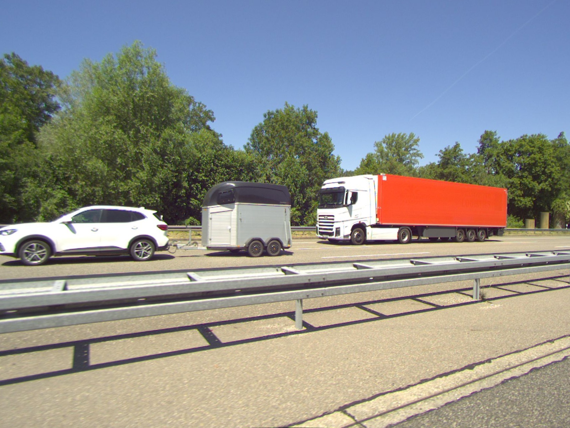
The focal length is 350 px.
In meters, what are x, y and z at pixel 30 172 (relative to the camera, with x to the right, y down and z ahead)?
(-15.63, -2.41, 21.81)

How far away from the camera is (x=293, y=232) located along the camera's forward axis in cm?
1366

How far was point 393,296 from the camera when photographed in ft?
20.9

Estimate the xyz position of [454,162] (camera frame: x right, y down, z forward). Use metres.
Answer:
(25.31, -7.44, 52.19)

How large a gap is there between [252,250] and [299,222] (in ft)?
7.03

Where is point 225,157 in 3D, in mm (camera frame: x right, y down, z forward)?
(-4327, -3921, 25662)

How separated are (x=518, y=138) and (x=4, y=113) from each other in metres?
61.0

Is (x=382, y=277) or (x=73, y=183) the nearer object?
(x=382, y=277)

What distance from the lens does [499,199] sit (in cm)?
2719

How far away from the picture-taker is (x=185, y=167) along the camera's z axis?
24.2m

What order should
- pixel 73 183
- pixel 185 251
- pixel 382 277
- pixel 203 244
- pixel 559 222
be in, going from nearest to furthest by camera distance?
1. pixel 382 277
2. pixel 203 244
3. pixel 185 251
4. pixel 73 183
5. pixel 559 222

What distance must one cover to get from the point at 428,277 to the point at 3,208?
23.4 m

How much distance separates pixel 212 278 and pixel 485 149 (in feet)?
199

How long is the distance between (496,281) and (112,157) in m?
22.0

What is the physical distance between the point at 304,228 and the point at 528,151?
49632 mm

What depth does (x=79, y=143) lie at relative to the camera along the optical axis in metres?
21.7

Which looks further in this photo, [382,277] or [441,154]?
[441,154]

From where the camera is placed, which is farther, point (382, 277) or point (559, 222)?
point (559, 222)

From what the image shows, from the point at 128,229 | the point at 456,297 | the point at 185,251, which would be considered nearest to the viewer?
the point at 456,297

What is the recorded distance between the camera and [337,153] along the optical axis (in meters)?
56.1

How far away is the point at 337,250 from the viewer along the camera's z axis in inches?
583

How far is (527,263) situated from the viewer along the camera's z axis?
6.97 metres

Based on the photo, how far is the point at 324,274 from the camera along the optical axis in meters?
4.42
